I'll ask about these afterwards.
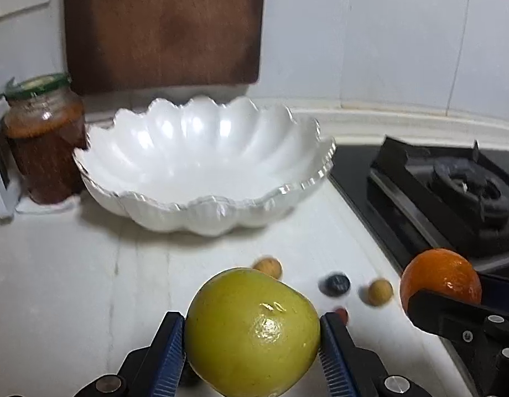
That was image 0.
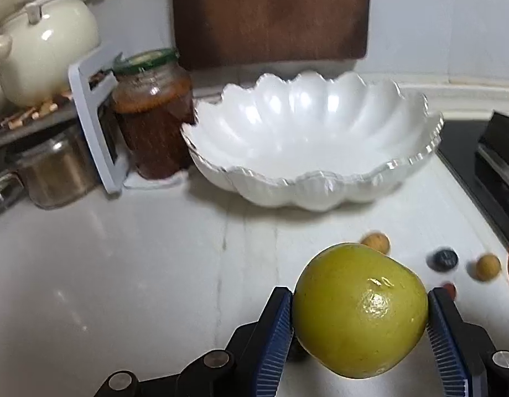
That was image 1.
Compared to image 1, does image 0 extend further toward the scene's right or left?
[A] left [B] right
[B]
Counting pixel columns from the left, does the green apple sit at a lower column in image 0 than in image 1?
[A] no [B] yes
[B]
